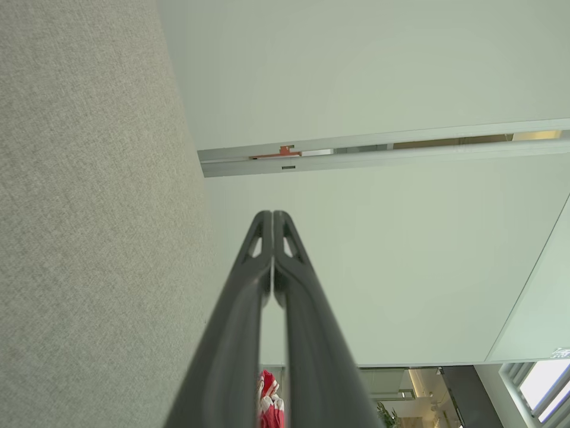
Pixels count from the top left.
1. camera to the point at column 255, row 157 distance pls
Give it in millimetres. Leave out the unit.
746
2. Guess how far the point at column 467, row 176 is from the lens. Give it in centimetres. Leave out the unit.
76.1
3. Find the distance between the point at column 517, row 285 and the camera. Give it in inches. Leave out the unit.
38.3
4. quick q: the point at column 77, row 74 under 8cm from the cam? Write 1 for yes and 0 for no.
0
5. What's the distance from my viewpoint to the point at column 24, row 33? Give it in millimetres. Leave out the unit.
140
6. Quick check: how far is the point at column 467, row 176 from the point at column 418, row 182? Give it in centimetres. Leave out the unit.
12.1
